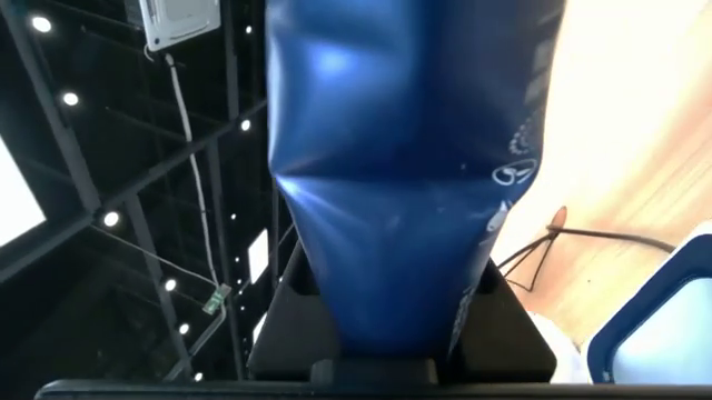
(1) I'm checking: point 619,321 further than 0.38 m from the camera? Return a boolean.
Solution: False
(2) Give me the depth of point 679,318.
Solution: 0.149 m
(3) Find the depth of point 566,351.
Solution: 0.307 m
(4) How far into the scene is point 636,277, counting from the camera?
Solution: 0.299 m
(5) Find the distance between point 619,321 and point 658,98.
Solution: 0.261 m
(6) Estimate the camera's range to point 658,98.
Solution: 0.328 m
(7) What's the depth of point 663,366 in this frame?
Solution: 0.151 m
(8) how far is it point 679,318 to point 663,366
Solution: 0.021 m
